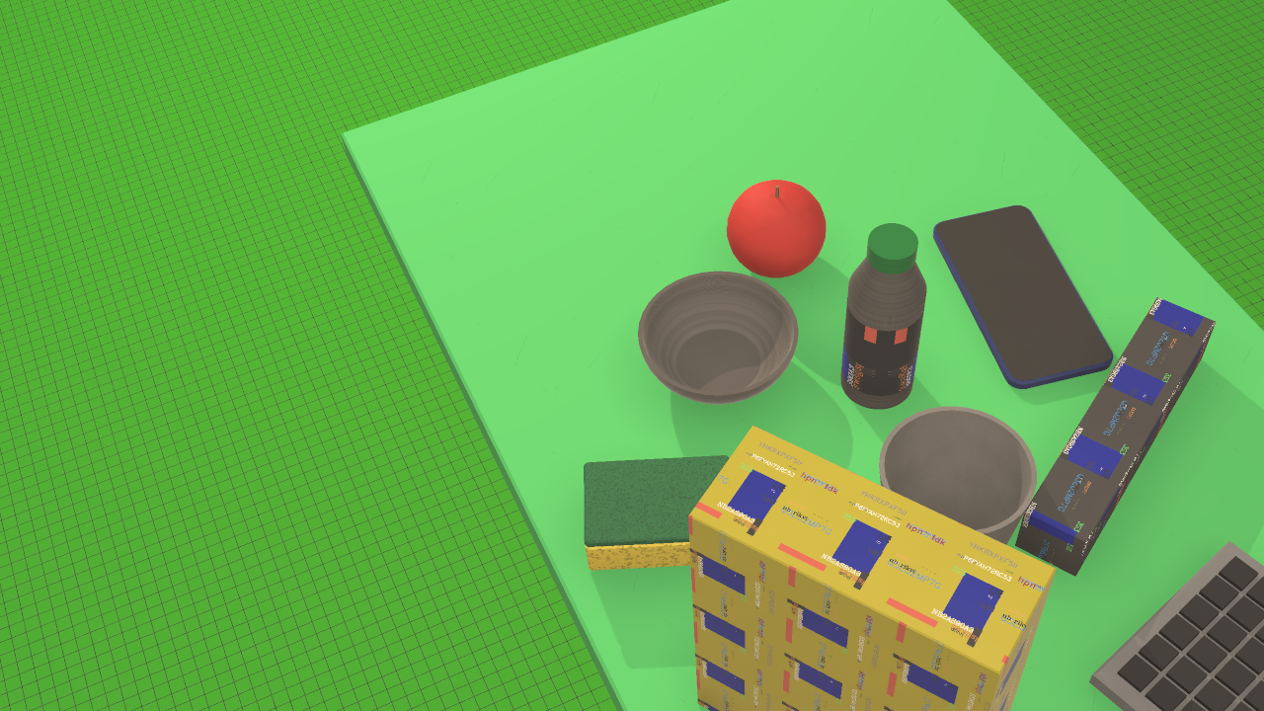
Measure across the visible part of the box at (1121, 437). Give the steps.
Physical span ≈ 4.3 cm
Endpoints: (1084, 416), (1147, 452)
Span in pixels = sqrt((1147 - 1084)^2 + (452 - 416)^2) = 73 px
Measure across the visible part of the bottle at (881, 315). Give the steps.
Physical span ≈ 4.6 cm
Endpoints: (847, 311), (921, 321)
Span in pixels = sqrt((921 - 847)^2 + (321 - 311)^2) = 75 px
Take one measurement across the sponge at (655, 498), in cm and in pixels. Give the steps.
Physical span ≈ 6.6 cm
Endpoints: (654, 459), (659, 566)
Span in pixels = sqrt((659 - 654)^2 + (566 - 459)^2) = 107 px
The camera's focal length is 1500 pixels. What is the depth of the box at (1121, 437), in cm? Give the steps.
Depth = focal length * physical span / span in pixels = 1500 * 4.3 / 73 = 88.4 cm
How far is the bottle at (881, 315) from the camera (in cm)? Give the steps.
Depth = focal length * physical span / span in pixels = 1500 * 4.6 / 75 = 92.0 cm
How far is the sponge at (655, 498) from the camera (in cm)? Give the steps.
Depth = focal length * physical span / span in pixels = 1500 * 6.6 / 107 = 92.5 cm
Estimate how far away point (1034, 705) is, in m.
0.859
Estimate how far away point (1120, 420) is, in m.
0.929
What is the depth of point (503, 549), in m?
1.848
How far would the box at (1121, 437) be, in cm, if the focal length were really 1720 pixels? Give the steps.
Depth = focal length * physical span / span in pixels = 1720 * 4.3 / 73 = 101.3 cm
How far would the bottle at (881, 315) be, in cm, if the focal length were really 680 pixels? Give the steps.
Depth = focal length * physical span / span in pixels = 680 * 4.6 / 75 = 41.7 cm
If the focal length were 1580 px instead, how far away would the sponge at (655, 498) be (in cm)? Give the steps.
Depth = focal length * physical span / span in pixels = 1580 * 6.6 / 107 = 97.5 cm
